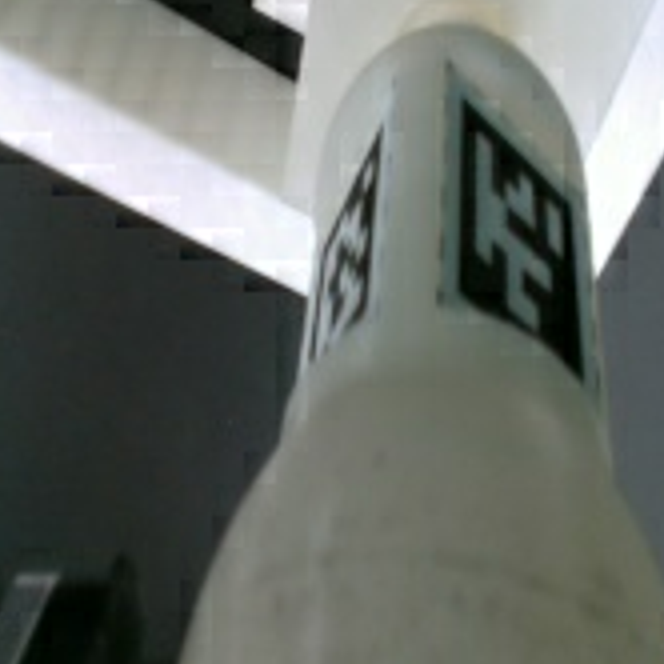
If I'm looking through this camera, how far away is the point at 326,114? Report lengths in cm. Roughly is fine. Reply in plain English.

I'd estimate 12 centimetres.

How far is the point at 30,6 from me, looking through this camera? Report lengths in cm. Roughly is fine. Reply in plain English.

Approximately 18 centimetres.

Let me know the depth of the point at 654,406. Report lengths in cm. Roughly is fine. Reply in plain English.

About 24 centimetres.

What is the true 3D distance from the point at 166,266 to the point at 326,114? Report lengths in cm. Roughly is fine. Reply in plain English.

Roughly 14 centimetres.

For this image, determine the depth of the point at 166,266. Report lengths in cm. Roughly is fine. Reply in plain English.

About 24 centimetres.

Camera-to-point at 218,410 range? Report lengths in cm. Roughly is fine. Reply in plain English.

The camera is 28 centimetres from the point at 218,410.

